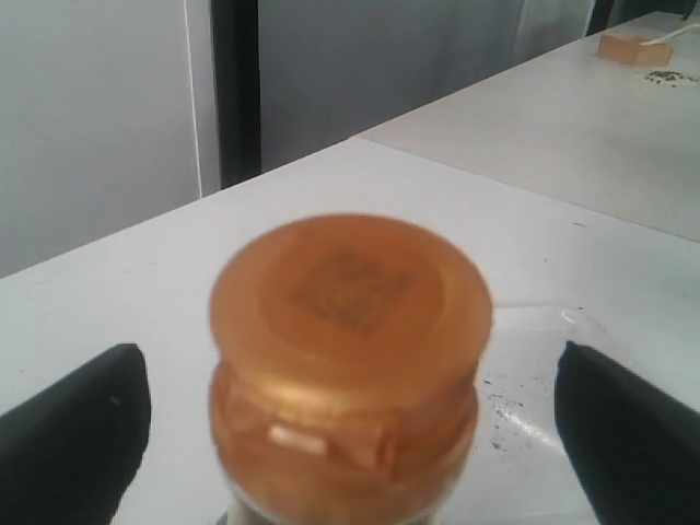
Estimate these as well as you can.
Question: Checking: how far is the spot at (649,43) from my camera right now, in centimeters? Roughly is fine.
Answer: Approximately 138 cm.

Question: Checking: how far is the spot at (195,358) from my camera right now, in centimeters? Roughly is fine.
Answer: Approximately 41 cm.

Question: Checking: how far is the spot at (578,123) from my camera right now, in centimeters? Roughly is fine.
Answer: Approximately 96 cm.

